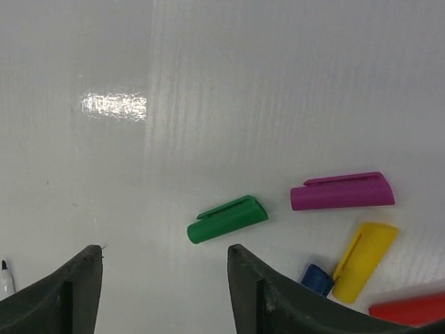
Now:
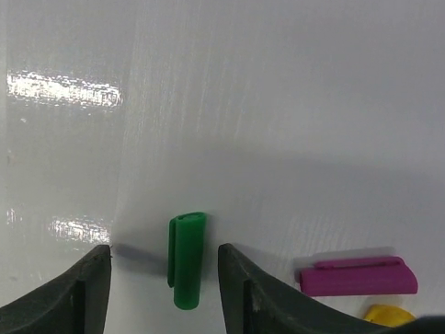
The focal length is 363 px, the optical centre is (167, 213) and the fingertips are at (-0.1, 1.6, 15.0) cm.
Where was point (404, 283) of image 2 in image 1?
[383, 195]
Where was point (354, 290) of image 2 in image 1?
[339, 203]
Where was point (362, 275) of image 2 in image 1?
[344, 188]
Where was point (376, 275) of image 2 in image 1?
[356, 188]
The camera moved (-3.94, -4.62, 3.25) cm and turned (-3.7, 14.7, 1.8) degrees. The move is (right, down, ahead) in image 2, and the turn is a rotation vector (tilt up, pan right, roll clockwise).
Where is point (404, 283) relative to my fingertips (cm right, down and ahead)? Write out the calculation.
In image 1: (383, 195)
Lens distortion: small
Without the rotation = (383, 195) rotated by (3.7, -14.7, -1.8) degrees = (271, 170)
Disparity in x = 271 − 404 = -133 px
Pixels from centre = 271 − 167 = 104 px
Depth = (focal length × move right − pixels from centre × move ahead) / disparity = (363 × (-3.94) − 104 × 3.25) / (-133) = (-1430.22 − 338) / (-133) = -1768.22 / (-133) = 13.3 cm
Right of the camera = (x − centre x) × depth / focal length = (404 − 167) × 13.3 / 363 = 8.7 cm
Down from the camera = (y − centre y) × depth / focal length = (283 − 213) × 13.3 / 363 = 2.6 cm
From the fingertips = (right, down, depth) − fingertips = (8.7, 2.6, 13.3) − (-0.1, 1.6, 15.0) = (8.8, 1.0, -1.7) cm
Between the fingers? no
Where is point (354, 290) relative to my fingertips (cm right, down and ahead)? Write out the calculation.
In image 1: (339, 203)
Lens distortion: small
Without the rotation = (339, 203) rotated by (3.7, -14.7, -1.8) degrees = (235, 178)
Disparity in x = 235 − 354 = -119 px
Pixels from centre = 235 − 167 = 68 px
Depth = (focal length × move right − pixels from centre × move ahead) / disparity = (363 × (-3.94) − 68 × 3.25) / (-119) = (-1430.22 − 221) / (-119) = -1651.22 / (-119) = 13.9 cm
Right of the camera = (x − centre x) × depth / focal length = (354 − 167) × 13.9 / 363 = 7.2 cm
Down from the camera = (y − centre y) × depth / focal length = (290 − 213) × 13.9 / 363 = 2.9 cm
From the fingertips = (right, down, depth) − fingertips = (7.2, 2.9, 13.9) − (-0.1, 1.6, 15.0) = (7.3, 1.3, -1.1) cm
Between the fingers? no
